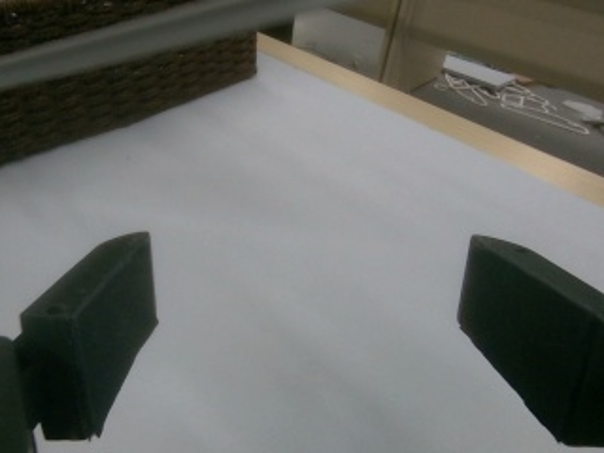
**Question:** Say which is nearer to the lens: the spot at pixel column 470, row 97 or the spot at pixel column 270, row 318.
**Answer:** spot at pixel column 270, row 318

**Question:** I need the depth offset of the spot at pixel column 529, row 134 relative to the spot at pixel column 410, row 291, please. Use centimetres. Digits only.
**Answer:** 163

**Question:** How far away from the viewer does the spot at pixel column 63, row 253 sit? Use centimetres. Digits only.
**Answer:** 27

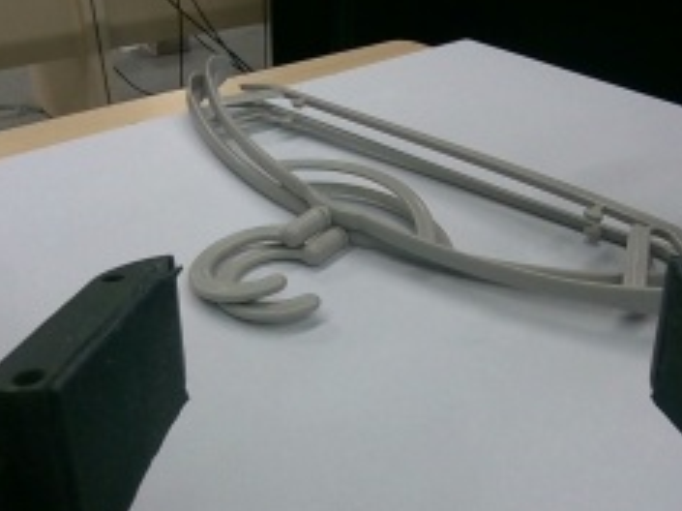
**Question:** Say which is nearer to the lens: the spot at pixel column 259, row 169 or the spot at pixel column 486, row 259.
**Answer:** spot at pixel column 486, row 259

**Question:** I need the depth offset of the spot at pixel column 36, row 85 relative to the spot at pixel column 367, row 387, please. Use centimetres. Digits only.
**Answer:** 186

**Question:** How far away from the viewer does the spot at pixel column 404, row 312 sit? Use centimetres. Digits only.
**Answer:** 31

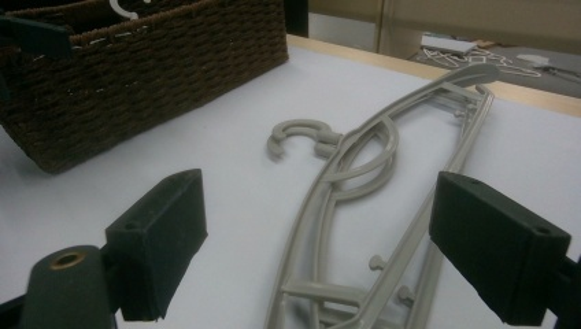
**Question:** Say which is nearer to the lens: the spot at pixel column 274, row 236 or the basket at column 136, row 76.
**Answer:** spot at pixel column 274, row 236

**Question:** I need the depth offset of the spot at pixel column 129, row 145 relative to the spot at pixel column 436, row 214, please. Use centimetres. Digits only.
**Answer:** 25

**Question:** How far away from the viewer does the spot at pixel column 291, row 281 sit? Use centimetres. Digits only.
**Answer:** 18

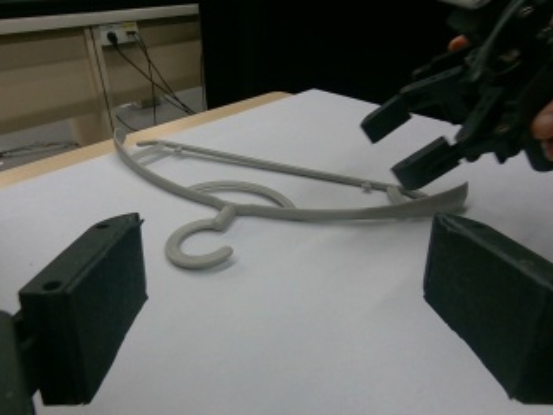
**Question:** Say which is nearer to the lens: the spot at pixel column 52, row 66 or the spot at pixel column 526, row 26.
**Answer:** spot at pixel column 526, row 26

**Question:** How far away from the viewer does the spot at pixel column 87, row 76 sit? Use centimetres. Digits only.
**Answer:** 153

